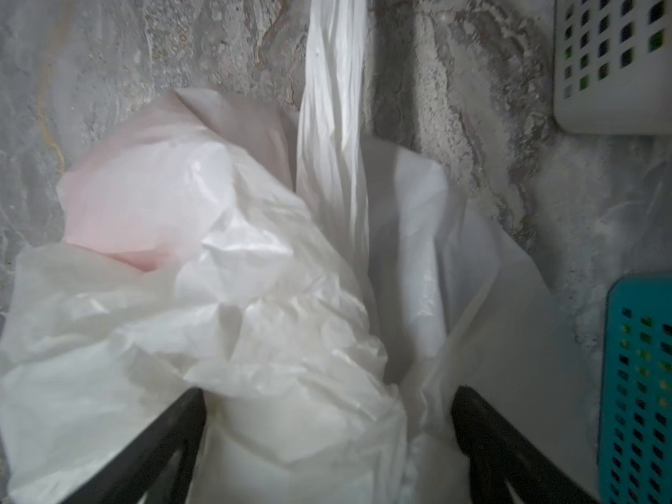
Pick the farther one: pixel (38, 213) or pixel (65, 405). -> Pixel (38, 213)
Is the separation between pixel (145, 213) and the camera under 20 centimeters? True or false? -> True
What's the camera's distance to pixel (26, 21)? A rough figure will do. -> 15 centimeters
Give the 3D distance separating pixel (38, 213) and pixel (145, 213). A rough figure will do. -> 14 centimeters
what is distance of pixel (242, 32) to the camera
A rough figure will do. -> 16 centimeters
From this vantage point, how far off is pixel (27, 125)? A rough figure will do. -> 16 centimeters
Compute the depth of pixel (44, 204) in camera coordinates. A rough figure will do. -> 16 centimeters
